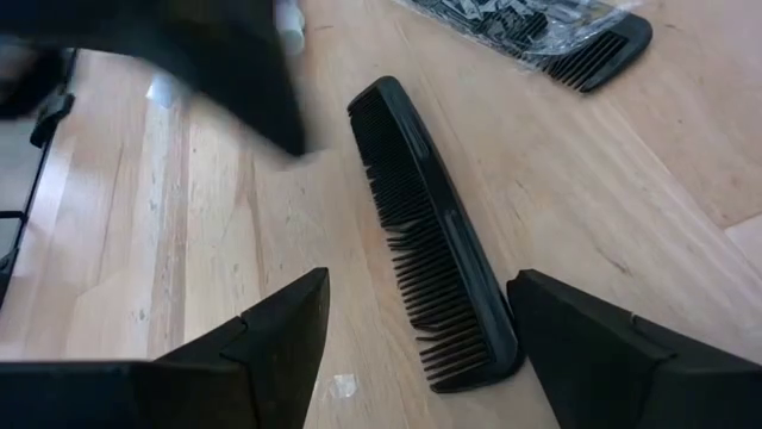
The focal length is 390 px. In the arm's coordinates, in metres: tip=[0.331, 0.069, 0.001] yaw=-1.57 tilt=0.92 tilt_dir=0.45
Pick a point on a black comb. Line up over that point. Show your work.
Black comb: at (431, 236)
Where the gripper would land: (437, 291)
Offset right in the picture ≈ -0.001 m
Offset up in the picture ≈ 0.018 m
Picture right, in the arm's axes = (cos(yaw), sin(yaw)) = (cos(-1.57), sin(-1.57)) = (0.001, -1.000)
Picture up, in the arm's axes = (-sin(yaw), cos(yaw)) = (1.000, 0.001)
Move = offset right * picture right + offset up * picture up = -0.001 * (0.001, -1.000) + 0.018 * (1.000, 0.001) = (0.018, 0.001) m
New position = tip + move = (0.331, 0.069) + (0.018, 0.001) = (0.349, 0.070) m
Distance to move = sqrt(0.018^2 + 0.001^2) = 0.018 m
Lined up already (within 0.02 m)? 0.018 < 0.02, so yes
